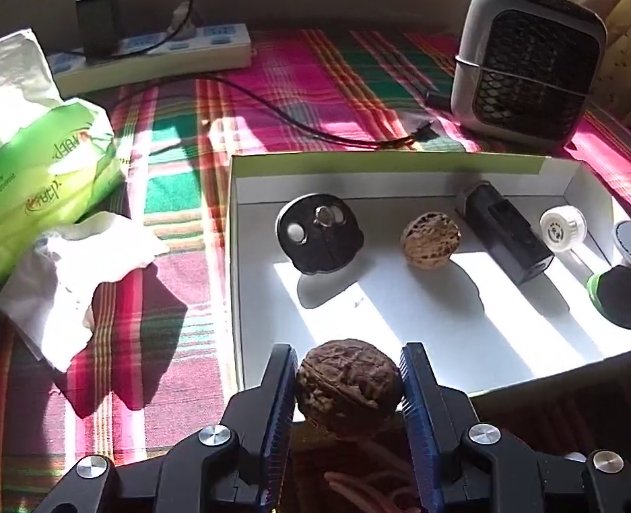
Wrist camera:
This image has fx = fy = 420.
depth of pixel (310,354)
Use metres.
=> roughly 0.114m
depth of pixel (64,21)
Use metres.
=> roughly 0.415m
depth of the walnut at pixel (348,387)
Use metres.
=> roughly 0.103m
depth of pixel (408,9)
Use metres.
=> roughly 0.516m
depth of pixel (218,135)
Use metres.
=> roughly 0.288m
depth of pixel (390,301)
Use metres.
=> roughly 0.201m
